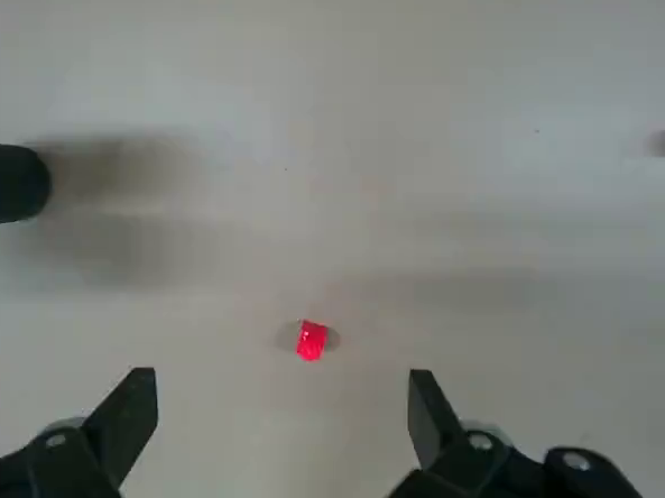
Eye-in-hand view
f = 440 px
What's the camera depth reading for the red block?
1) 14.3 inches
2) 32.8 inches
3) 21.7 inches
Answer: 3
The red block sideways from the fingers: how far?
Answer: Right: 0.4 inches.
